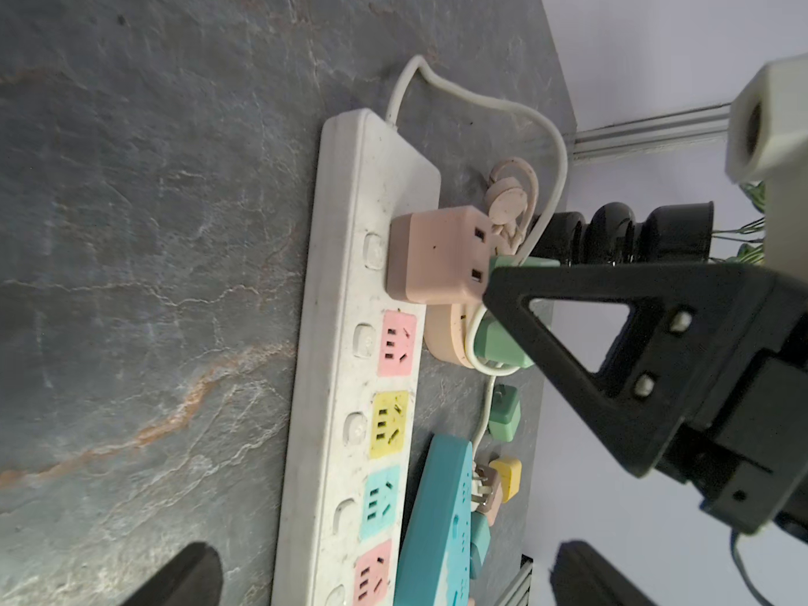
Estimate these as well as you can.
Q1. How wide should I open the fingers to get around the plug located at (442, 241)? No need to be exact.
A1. ~50 millimeters

